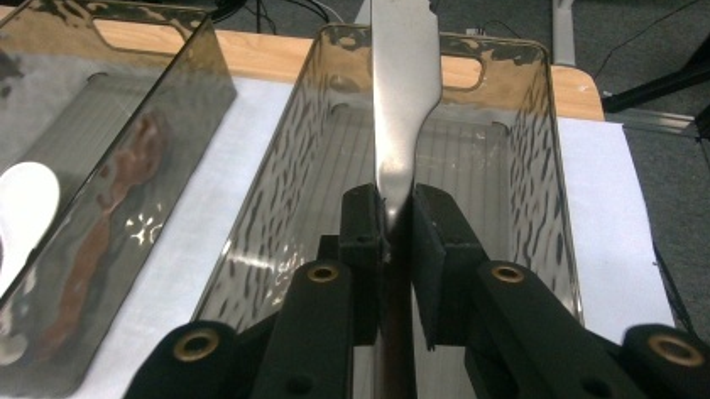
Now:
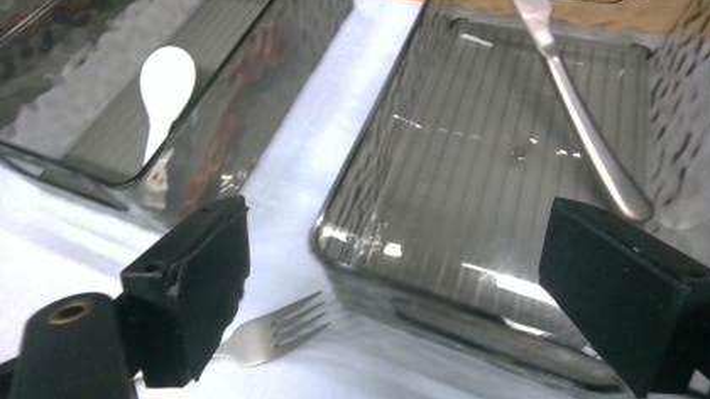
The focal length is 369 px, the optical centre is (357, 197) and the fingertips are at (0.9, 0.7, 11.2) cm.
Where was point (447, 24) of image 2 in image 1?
[326, 111]
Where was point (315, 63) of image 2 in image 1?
[197, 162]
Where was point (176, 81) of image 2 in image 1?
[36, 204]
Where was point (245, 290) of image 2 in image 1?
out of view
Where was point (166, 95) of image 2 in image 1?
[23, 224]
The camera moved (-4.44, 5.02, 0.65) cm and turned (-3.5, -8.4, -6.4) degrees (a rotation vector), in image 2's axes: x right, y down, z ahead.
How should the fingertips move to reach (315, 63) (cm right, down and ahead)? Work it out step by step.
Match in image 1: (197, 162)
Lens distortion: small
With the camera's turn undone = (197, 162) rotated by (3.5, 8.4, 6.4) degrees = (262, 127)
Disparity in y = 127 − 63 = 64 px
Pixels from centre = 127 − 197 = -70 px
Depth = (focal length × move down − pixels from centre × move ahead) / disparity = (369 × 5.02 − (-70) × 0.65) / 64 = (1852.38 − (-45.5)) / 64 = 1897.88 / 64 = 29.7 cm
Right of the camera = (x − centre x) × depth / focal length = (315 − 357) × 29.7 / 369 = -3.4 cm
Down from the camera = (y − centre y) × depth / focal length = (63 − 197) × 29.7 / 369 = -10.8 cm
From the fingertips = (right, down, depth) − fingertips = (-3.4, -10.8, 29.7) − (0.9, 0.7, 11.2) = (-4.3, -11.5, 18.5) cm
Between the fingers? no
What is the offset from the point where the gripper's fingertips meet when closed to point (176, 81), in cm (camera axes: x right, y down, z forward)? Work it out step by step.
Match in image 1: (36, 204)
Lens distortion: small
With the camera's turn undone = (36, 204) rotated by (3.5, 8.4, 6.4) degrees = (122, 152)
Disparity in y = 152 − 81 = 71 px
Pixels from centre = 152 − 197 = -45 px
Depth = (focal length × move down − pixels from centre × move ahead) / disparity = (369 × 5.02 − (-45) × 0.65) / 71 = (1852.38 − (-29.25)) / 71 = 1881.63 / 71 = 26.5 cm
Right of the camera = (x − centre x) × depth / focal length = (176 − 357) × 26.5 / 369 = -13.0 cm
Down from the camera = (y − centre y) × depth / focal length = (81 − 197) × 26.5 / 369 = -8.3 cm
From the fingertips = (right, down, depth) − fingertips = (-13.0, -8.3, 26.5) − (0.9, 0.7, 11.2) = (-13.9, -9.0, 15.3) cm
Between the fingers? no
